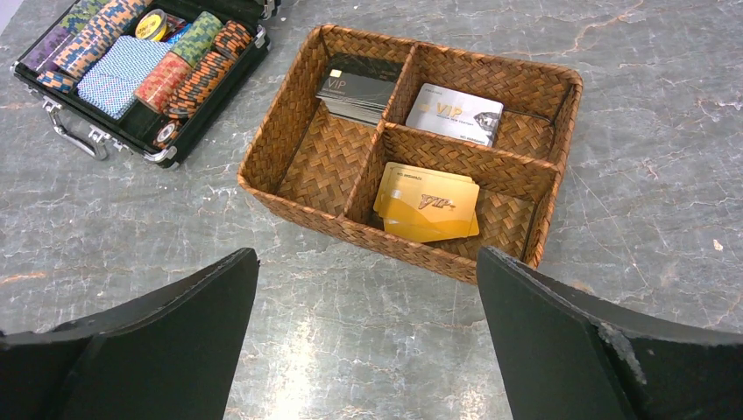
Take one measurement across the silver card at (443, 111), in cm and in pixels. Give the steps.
True size ≈ 8.7 cm
Opposite edges: (413, 103), (496, 126)
Size in pixels = sqrt((496 - 413)^2 + (126 - 103)^2) = 86 px
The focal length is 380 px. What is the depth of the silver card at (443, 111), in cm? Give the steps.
Depth = focal length * true size / size in pixels = 380 * 8.7 / 86 = 38.4 cm
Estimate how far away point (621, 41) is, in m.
0.410
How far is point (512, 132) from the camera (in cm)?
38.8
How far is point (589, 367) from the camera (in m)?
0.074
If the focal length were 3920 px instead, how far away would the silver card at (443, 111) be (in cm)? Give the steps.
Depth = focal length * true size / size in pixels = 3920 * 8.7 / 86 = 396.6 cm
